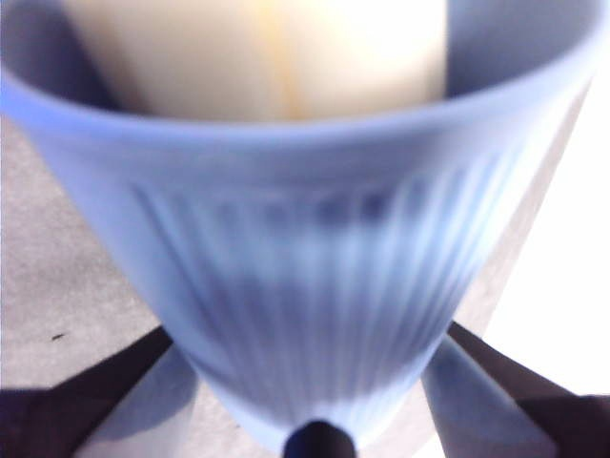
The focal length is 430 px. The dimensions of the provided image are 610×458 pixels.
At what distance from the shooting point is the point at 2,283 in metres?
0.168

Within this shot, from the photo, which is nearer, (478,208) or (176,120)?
(478,208)

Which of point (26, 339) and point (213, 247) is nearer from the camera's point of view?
point (213, 247)

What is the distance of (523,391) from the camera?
0.082 m

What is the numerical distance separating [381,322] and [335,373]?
0.015 meters

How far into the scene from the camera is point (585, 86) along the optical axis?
570 millimetres

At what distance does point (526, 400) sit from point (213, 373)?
0.198ft

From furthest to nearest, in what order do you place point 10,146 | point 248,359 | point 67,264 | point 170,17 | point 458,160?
point 67,264 > point 10,146 > point 170,17 > point 248,359 > point 458,160

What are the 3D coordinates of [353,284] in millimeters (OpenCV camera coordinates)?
(6, 9, 65)

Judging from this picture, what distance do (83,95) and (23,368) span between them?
6.36 inches

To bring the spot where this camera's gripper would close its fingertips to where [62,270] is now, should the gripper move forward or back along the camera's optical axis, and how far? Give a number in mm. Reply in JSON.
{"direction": "forward", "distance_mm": 49}

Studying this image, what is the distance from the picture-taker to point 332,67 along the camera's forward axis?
0.122 metres

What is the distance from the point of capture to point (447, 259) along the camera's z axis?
0.224 ft

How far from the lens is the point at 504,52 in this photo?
0.084 meters

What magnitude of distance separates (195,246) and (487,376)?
0.212ft

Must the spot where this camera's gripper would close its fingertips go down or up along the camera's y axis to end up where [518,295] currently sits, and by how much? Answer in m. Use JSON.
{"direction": "down", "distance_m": 0.082}

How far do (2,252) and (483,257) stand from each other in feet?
0.560

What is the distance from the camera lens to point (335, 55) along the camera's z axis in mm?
120

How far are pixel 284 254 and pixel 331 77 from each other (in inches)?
3.12

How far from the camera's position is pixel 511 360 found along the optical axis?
0.096 metres

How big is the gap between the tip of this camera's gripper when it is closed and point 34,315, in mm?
128

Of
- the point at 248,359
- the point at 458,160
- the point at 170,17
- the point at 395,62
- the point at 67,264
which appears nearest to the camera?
the point at 458,160

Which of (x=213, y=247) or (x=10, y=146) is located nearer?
(x=213, y=247)

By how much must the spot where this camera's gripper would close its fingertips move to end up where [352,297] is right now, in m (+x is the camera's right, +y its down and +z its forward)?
(0.006, -0.015, -0.068)

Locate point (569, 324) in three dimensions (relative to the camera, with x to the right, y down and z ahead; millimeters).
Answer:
(379, 143, 637)

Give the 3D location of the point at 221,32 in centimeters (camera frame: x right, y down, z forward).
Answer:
(-2.3, -4.9, 10.9)

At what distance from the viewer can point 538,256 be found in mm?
652
